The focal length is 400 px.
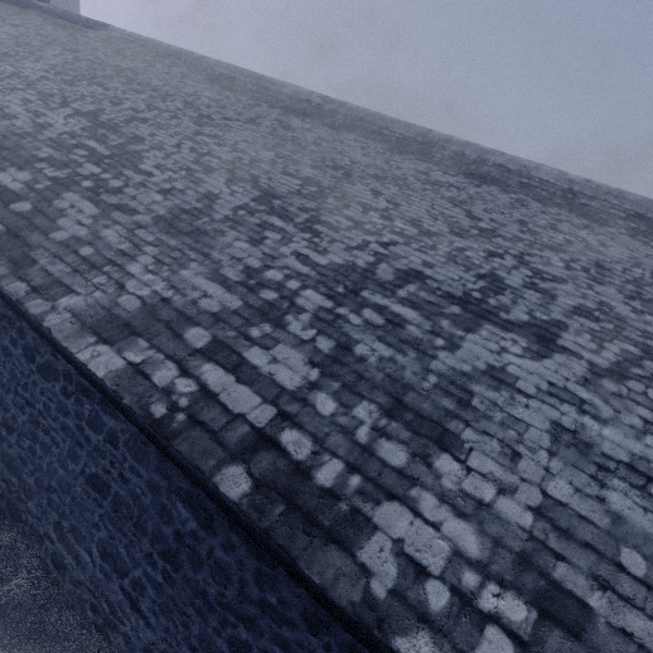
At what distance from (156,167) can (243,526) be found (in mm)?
7331

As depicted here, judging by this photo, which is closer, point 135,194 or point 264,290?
point 264,290

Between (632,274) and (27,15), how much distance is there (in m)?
22.5

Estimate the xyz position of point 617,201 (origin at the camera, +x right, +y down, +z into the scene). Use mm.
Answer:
(5801, -2489, 7860)

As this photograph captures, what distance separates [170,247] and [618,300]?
6.70 m

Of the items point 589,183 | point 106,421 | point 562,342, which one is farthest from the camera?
point 589,183

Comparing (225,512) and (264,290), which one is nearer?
(225,512)

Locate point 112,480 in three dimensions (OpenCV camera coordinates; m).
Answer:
(-2.36, 1.73, 4.54)

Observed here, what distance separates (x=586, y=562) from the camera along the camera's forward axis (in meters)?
3.17

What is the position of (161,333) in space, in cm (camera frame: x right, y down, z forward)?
(-197, 9, 499)

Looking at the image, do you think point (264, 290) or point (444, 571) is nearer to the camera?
point (444, 571)

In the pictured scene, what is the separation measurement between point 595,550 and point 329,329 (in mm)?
3461

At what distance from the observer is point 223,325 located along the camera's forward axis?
5.09 m

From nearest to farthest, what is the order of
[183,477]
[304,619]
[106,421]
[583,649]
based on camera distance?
[583,649] → [304,619] → [183,477] → [106,421]

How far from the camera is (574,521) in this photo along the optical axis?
3.40m

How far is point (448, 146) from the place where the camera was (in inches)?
377

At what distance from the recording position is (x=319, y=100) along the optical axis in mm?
11446

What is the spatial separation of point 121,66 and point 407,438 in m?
14.6

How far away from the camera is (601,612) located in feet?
9.59

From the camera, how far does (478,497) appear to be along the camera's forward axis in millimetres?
3562

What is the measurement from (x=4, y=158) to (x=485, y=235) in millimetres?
9101

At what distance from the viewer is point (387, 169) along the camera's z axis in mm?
8899

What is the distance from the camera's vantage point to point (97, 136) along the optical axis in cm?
915
